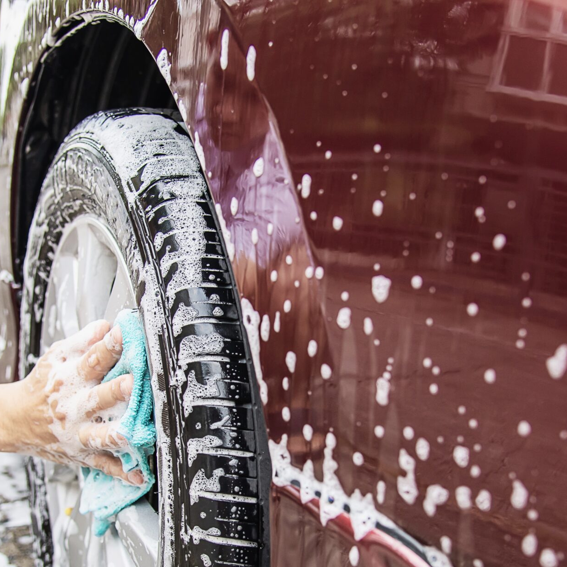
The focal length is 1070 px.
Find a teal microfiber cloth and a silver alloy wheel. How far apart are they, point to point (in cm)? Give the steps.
Teal microfiber cloth: at (134, 431), depth ≈ 84.6 cm
Silver alloy wheel: at (132, 540), depth ≈ 91.8 cm
Difference in the image plane ≈ 9.6 cm
Depth difference = 91.8 − 84.6 = 7.2 cm
Straight-line distance = √(difference in the image plane² + depth difference²) = √(9.6² + 7.2²) = 12.0 cm
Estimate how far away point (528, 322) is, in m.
0.57
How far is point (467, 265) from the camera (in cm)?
58.9
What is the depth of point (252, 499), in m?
0.76
